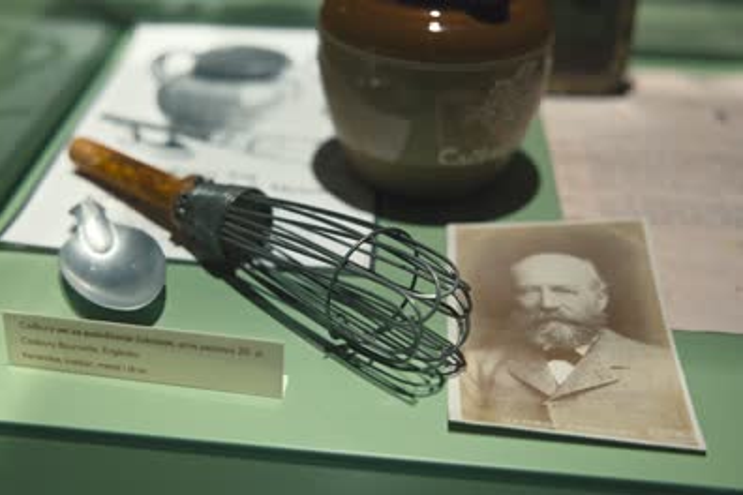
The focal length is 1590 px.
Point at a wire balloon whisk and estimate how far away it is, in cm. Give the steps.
Position in the image: (310, 263)
Edge pixels: (70, 147), (464, 334)
Apparent size = √((464 - 70)² + (334 - 147)²) = 436 px
Real size ≈ 23.1 cm
Distance = focal length × real size / apparent size = 1590 × 23.1 / 436 = 84.2 cm
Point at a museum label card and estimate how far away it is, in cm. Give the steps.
Position in the image: (145, 353)
Edge pixels: (6, 334), (280, 372)
Apparent size = √((280 - 6)² + (372 - 334)²) = 277 px
Real size ≈ 13.6 cm
Distance = focal length × real size / apparent size = 1590 × 13.6 / 277 = 78.1 cm
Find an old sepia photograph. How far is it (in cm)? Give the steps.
Position in the image: (569, 336)
Edge pixels: (460, 227), (683, 449)
Apparent size = √((683 - 460)² + (449 - 227)²) = 315 px
Real size ≈ 16.1 cm
Distance = focal length × real size / apparent size = 1590 × 16.1 / 315 = 81.3 cm
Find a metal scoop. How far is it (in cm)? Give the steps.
Position in the image: (111, 261)
Edge pixels: (70, 212), (154, 299)
Apparent size = √((154 - 70)² + (299 - 212)²) = 121 px
Real size ≈ 6.4 cm
Distance = focal length × real size / apparent size = 1590 × 6.4 / 121 = 84.1 cm
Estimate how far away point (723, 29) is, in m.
1.119
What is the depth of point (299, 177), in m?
0.954
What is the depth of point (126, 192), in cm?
92.6
